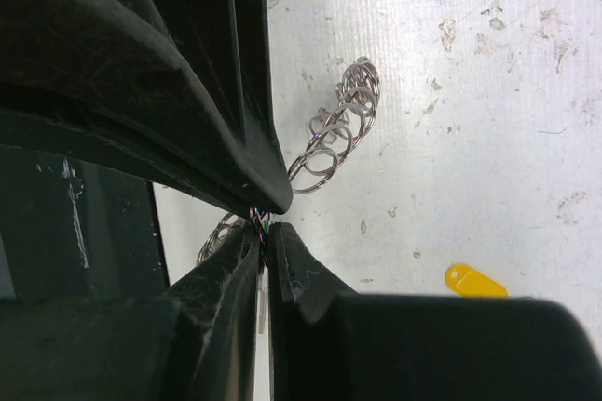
[request] What's the remaining forward stroke to the yellow-tagged key located at (467, 280)? (Unit: mm)
[reply] 51 mm
[request] Looking at the gripper, is the yellow-tagged key located at (467, 280) off to its left or its right?
[reply] right
